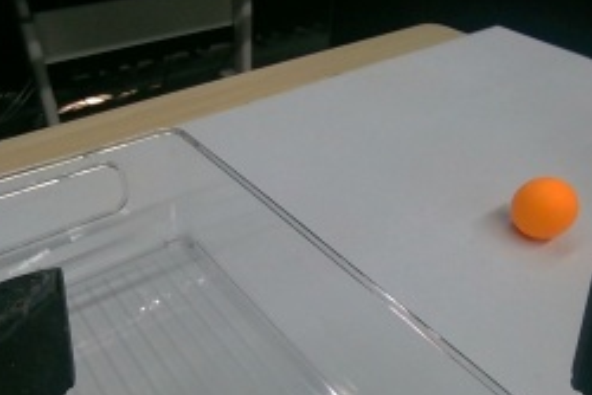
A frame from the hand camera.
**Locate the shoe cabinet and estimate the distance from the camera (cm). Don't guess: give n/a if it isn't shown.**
n/a

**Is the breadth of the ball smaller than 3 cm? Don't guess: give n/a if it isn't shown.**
nope

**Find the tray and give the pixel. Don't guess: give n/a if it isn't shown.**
(166, 360)

